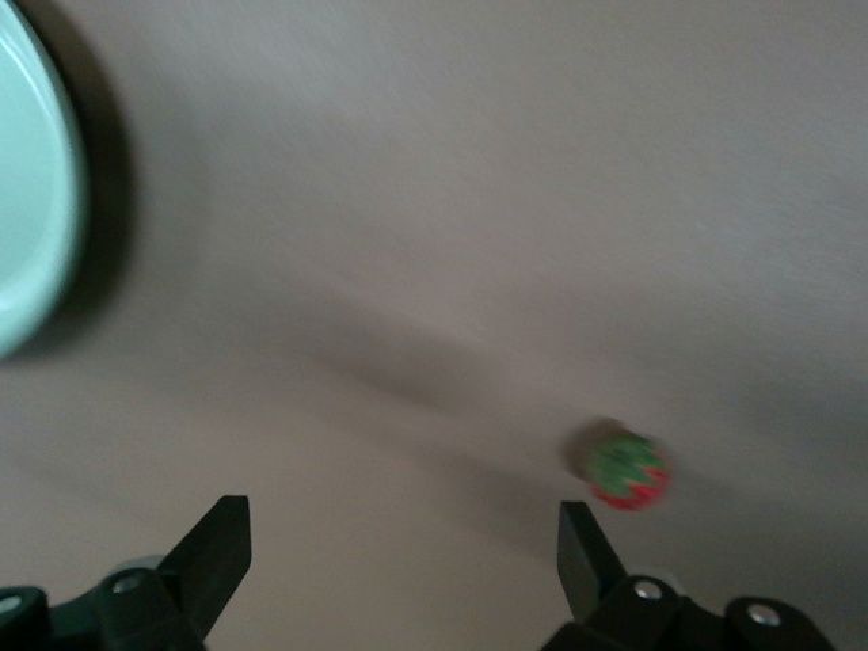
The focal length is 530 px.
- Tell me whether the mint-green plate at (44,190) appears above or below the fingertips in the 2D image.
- Above.
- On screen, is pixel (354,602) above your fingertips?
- No.
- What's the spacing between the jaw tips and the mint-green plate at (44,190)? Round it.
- 23 centimetres.
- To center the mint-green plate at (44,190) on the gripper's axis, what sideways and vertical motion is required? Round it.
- Left by 17 centimetres, up by 12 centimetres.
